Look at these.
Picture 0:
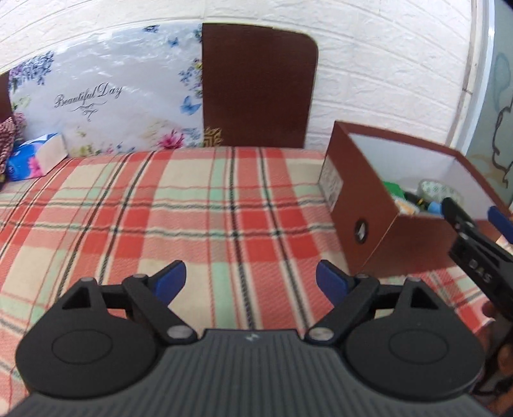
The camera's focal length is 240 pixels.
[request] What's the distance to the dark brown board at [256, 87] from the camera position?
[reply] ~15.5 inches
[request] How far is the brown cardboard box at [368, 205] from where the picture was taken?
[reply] ~8.4 inches
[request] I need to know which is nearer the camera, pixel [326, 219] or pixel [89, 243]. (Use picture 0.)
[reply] pixel [89, 243]
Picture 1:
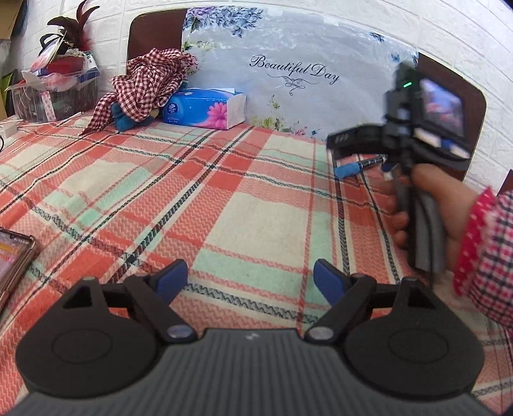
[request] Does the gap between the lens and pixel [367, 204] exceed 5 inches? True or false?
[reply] true
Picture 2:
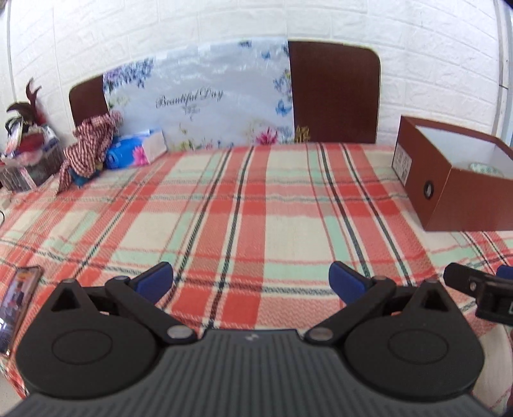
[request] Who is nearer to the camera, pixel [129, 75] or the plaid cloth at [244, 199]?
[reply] the plaid cloth at [244, 199]
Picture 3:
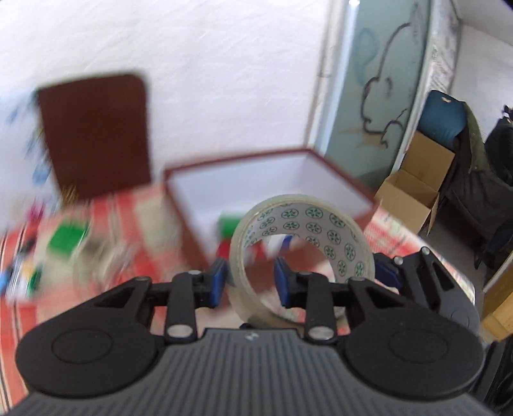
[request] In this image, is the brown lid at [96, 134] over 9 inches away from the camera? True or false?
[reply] true
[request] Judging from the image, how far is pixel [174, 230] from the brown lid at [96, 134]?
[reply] ~9.2 inches
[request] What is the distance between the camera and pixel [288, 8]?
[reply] ~16.8 inches
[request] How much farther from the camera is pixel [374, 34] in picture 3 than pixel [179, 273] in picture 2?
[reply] 13.7 inches
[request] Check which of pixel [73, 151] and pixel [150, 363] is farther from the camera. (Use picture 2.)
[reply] pixel [73, 151]
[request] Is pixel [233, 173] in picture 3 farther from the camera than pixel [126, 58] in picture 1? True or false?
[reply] false
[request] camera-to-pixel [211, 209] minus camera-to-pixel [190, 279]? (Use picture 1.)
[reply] ~2.5 inches
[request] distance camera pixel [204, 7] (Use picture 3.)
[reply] ~13.2 inches
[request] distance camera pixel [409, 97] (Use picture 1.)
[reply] ~6.1 inches
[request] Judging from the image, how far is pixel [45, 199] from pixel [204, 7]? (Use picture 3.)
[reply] ~18.9 inches
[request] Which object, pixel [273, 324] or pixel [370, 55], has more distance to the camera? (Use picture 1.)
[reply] pixel [370, 55]
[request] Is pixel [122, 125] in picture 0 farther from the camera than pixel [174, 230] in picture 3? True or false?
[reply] true
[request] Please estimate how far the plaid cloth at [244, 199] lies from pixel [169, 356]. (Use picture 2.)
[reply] ~12.5 inches
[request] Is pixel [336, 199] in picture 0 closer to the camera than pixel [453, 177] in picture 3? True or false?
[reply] true
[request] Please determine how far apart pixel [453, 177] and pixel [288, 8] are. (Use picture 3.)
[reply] ~54.8 inches
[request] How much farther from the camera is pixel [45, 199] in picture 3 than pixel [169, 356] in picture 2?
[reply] 11.0 inches
